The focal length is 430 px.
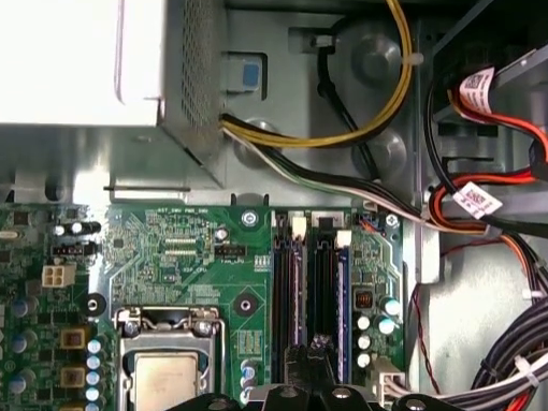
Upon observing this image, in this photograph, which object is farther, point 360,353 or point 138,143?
point 360,353

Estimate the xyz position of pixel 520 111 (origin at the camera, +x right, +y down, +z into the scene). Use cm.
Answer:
(11.9, -4.6, 20.0)

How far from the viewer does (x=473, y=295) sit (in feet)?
0.775

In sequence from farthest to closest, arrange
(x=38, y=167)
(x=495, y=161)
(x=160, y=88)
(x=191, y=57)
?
(x=495, y=161) → (x=38, y=167) → (x=191, y=57) → (x=160, y=88)

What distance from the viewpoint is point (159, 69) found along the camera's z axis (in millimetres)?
76

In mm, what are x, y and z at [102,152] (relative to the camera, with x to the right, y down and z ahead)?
(-43, -13, 108)

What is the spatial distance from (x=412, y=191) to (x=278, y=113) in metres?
0.084

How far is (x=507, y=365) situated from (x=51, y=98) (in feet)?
0.606

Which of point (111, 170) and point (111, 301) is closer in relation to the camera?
point (111, 170)

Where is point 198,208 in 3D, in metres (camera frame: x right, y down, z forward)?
(-0.038, 0.002, 0.216)

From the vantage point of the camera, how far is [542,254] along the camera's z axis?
0.628 feet

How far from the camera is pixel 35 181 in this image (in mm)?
188

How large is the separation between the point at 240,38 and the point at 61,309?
16.8cm

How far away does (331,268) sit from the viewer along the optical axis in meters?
0.207

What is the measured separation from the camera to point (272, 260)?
21.5 cm

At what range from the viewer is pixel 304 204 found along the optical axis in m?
0.226

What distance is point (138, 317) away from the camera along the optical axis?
209mm

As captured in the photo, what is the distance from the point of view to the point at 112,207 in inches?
8.44

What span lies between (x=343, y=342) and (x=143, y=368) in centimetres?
9.6

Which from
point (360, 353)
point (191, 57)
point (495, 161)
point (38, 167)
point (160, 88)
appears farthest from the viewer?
point (495, 161)

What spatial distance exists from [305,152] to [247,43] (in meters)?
0.068

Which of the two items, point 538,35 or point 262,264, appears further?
point 262,264

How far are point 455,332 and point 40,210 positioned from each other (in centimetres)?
22.8
